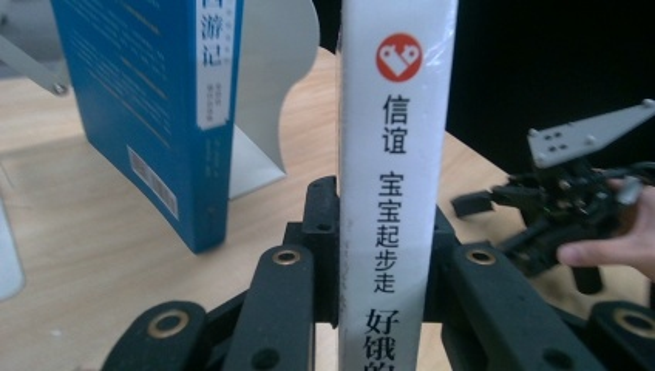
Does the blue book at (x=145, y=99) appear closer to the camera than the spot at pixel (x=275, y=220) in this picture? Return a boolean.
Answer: true
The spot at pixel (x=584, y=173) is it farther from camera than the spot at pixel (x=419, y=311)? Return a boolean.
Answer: true
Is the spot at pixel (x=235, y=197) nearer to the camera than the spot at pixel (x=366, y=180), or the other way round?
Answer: Looking at the spot at pixel (x=366, y=180) and the spot at pixel (x=235, y=197), the camera sits closer to the spot at pixel (x=366, y=180).
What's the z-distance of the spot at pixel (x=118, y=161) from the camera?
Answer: Looking through the camera, the spot at pixel (x=118, y=161) is about 291 millimetres away.
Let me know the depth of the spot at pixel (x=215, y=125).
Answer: The spot at pixel (x=215, y=125) appears at a camera distance of 189 millimetres.
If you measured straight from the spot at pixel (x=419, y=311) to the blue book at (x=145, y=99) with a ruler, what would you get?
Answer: Between the spot at pixel (x=419, y=311) and the blue book at (x=145, y=99), the distance is 200 millimetres.
